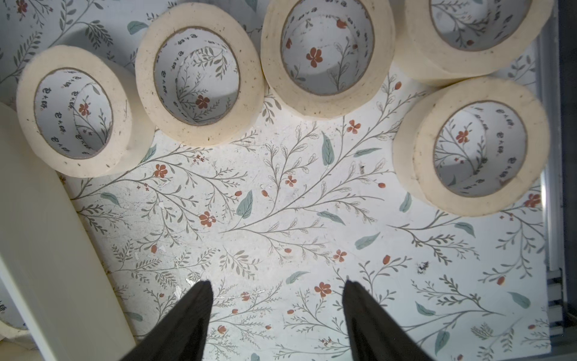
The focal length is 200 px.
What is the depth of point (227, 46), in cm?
18.2
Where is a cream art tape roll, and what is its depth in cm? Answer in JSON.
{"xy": [471, 142], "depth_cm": 22.0}
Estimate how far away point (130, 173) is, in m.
0.240
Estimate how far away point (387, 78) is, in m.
0.213
